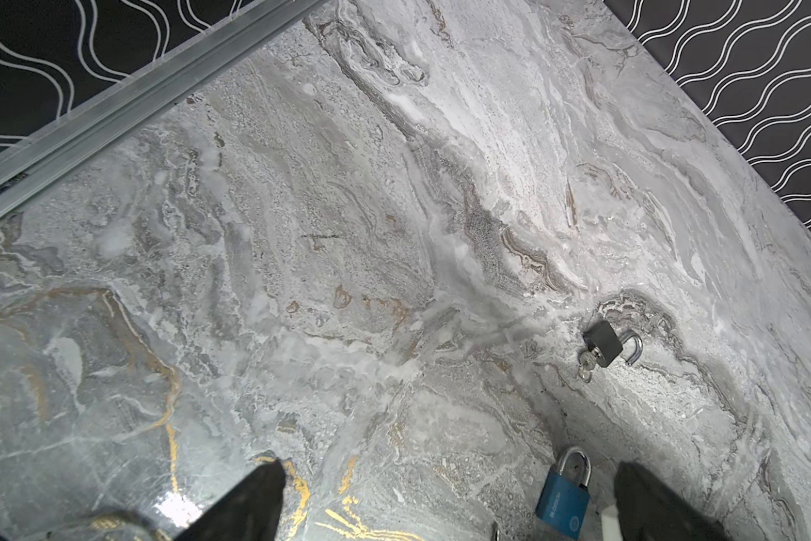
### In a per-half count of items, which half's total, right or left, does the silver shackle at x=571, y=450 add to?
right

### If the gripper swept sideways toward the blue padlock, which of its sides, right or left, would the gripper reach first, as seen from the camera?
left

